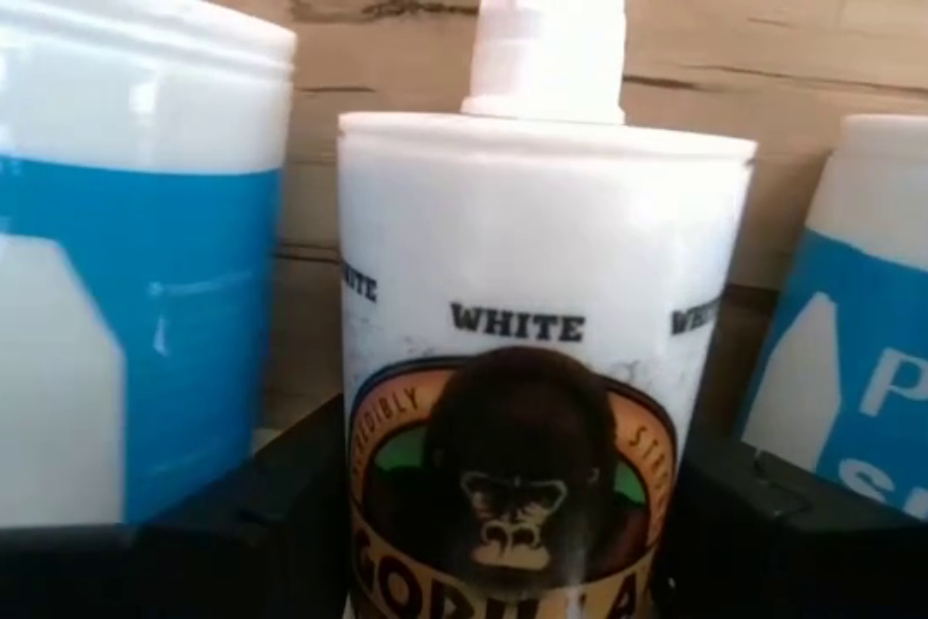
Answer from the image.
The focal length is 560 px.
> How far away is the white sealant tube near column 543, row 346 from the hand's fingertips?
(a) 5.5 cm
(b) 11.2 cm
(a)
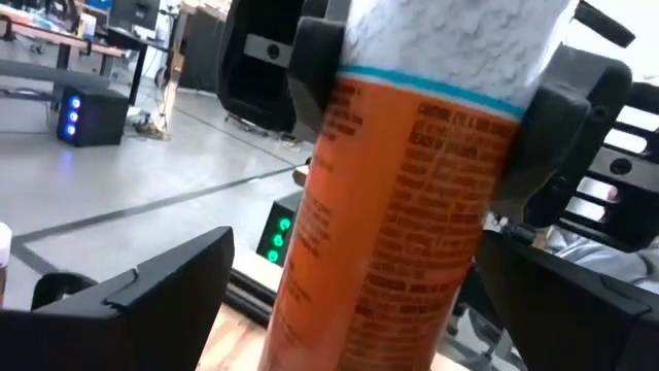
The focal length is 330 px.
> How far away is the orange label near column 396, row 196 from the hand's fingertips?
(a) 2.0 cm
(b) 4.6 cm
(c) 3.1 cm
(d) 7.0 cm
(b)
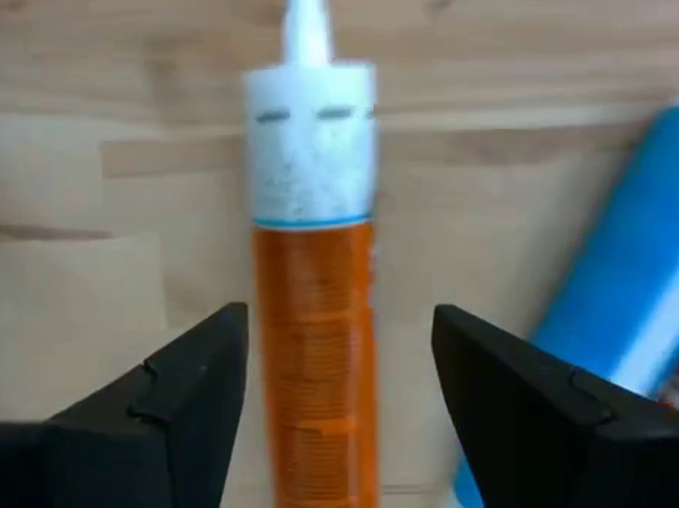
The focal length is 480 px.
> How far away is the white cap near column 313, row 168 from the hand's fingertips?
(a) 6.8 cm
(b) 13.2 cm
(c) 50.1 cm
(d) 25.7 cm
(a)
